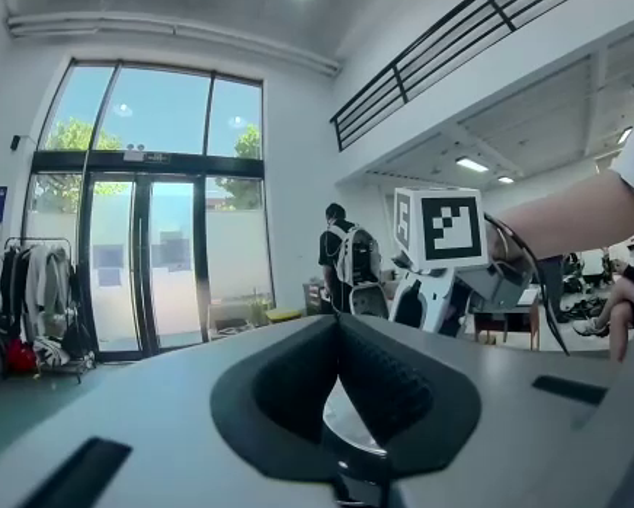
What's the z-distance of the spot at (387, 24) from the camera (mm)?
The spot at (387, 24) lies at roughly 2493 mm from the camera.

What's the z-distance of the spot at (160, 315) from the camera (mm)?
The spot at (160, 315) lies at roughly 3059 mm from the camera.

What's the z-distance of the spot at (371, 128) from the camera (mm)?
The spot at (371, 128) lies at roughly 3249 mm from the camera.

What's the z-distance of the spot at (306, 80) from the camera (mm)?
The spot at (306, 80) lies at roughly 3936 mm from the camera.

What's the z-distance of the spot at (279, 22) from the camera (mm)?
The spot at (279, 22) lies at roughly 3067 mm from the camera.

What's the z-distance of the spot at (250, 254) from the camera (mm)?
The spot at (250, 254) lies at roughly 3684 mm from the camera.

